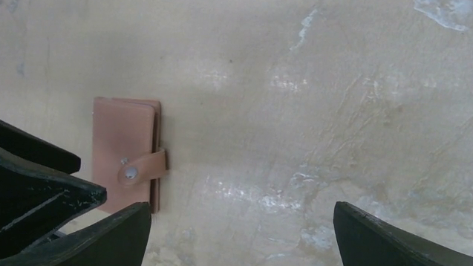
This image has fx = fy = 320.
Seen from the camera, the card holder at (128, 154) lies at a depth of 28.0 centimetres.
Laterally, the card holder lies away from the gripper tips by 9.9 centimetres to the left.
